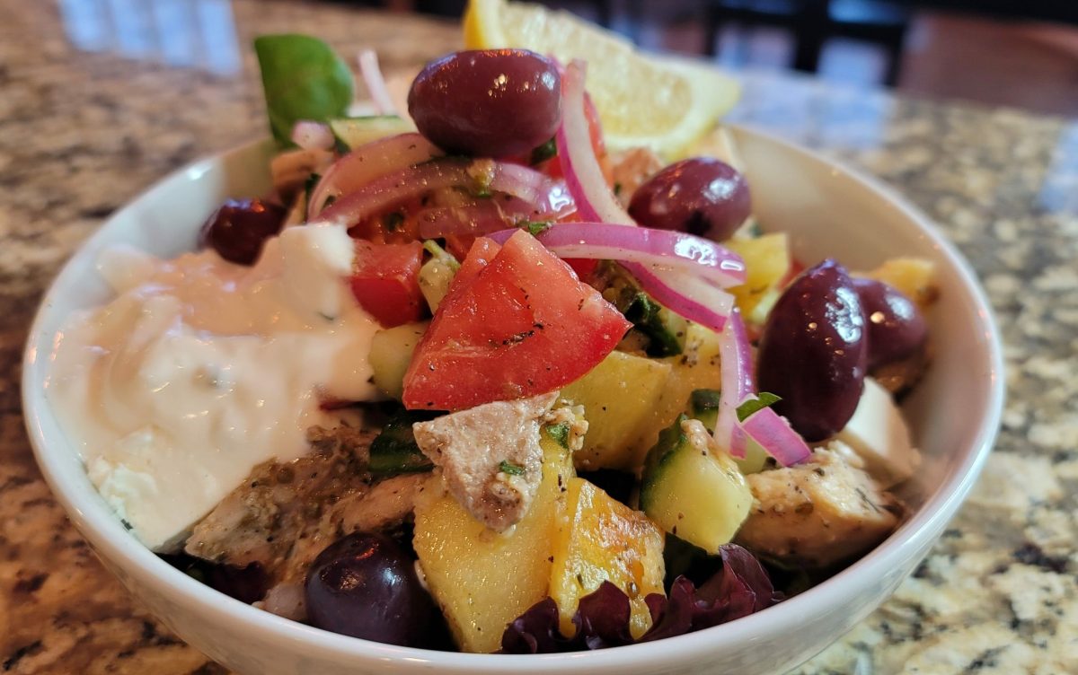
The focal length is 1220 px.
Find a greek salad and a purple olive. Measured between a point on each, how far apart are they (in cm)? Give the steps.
Greek salad: pixel (492, 372), depth ≈ 18.2 cm
Purple olive: pixel (815, 352), depth ≈ 19.7 cm
Difference across the image ≈ 5.1 cm
Depth difference = 19.7 - 18.2 = 1.5 cm
Distance = sqrt(difference across the image^2 + depth difference^2) = sqrt(5.1^2 + 1.5^2) = 5.3 cm
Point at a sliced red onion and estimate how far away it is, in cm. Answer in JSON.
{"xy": [442, 181], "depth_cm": 20.6}
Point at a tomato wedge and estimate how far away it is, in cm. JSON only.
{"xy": [510, 329], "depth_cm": 18.2}
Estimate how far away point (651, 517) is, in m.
0.184
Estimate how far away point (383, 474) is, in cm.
19.0
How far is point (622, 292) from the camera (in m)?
0.199
